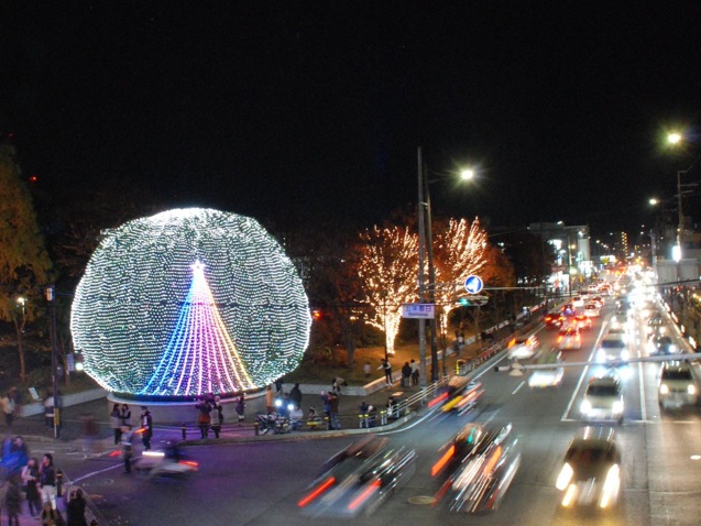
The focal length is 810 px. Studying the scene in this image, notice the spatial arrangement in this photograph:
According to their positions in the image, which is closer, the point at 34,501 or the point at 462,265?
the point at 34,501

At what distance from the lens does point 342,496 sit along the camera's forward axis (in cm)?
1675

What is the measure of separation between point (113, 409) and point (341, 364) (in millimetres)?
16833

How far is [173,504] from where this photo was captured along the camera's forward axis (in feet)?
55.0

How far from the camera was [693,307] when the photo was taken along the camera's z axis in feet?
191

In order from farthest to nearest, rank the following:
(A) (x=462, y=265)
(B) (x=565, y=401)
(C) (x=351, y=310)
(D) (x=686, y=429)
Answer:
(A) (x=462, y=265)
(C) (x=351, y=310)
(B) (x=565, y=401)
(D) (x=686, y=429)

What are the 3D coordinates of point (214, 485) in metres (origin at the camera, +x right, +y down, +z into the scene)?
(-3.06, 4.97, 18.31)

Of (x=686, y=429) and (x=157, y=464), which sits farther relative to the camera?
(x=686, y=429)

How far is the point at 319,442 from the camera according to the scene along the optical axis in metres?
23.6

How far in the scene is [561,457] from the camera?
19.8m

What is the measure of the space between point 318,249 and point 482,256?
15.1 metres

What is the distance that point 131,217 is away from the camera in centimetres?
3905

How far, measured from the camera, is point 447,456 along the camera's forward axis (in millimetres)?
20240

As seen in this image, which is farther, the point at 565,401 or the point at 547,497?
the point at 565,401

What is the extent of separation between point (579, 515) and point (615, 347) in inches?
1131

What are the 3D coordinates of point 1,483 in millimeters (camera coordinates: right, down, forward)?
(-6880, 4355, 15832)

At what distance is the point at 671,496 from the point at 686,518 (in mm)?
1562

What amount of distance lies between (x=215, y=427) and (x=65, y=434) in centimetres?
534

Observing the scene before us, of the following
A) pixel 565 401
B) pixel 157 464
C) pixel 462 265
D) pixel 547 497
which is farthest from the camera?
pixel 462 265

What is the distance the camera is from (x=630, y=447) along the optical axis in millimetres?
20987

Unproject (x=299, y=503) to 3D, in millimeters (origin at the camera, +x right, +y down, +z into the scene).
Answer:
(-1020, 4741, 16353)

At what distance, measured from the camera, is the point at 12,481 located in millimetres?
14760

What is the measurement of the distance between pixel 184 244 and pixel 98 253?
3361 millimetres
